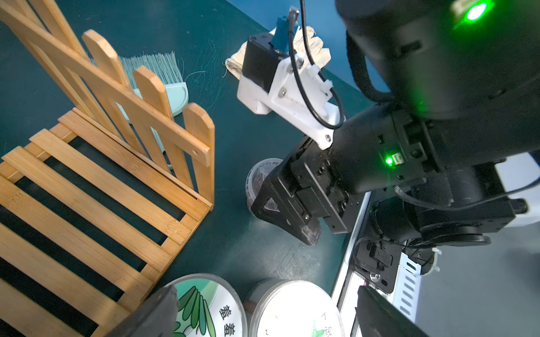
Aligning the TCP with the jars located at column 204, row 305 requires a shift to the left.
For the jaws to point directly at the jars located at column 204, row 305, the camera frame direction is down.
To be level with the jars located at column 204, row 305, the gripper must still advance 29 mm.
